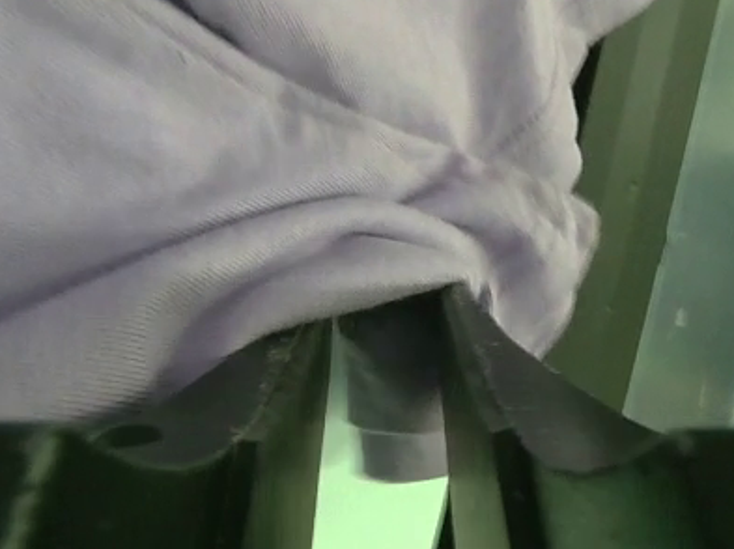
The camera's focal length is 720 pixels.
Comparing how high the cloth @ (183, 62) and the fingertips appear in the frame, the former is higher.
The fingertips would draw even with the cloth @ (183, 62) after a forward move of 0.9 cm.
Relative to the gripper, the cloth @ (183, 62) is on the left.
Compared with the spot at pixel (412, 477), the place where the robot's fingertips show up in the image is higher.
